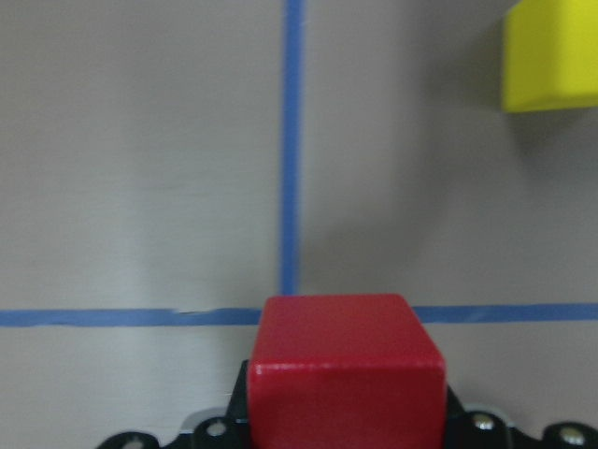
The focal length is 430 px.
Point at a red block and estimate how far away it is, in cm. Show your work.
Position in the image: (348, 374)
Opposite edges: (249, 371), (445, 371)
Apparent size = 445 - 249 = 196 px
Physical size ≈ 5.2 cm
Depth = focal length × physical size / apparent size = 430 × 5.2 / 196 = 11.4 cm
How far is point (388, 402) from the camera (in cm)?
11.4
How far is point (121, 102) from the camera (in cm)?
23.8
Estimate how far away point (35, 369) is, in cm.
25.7
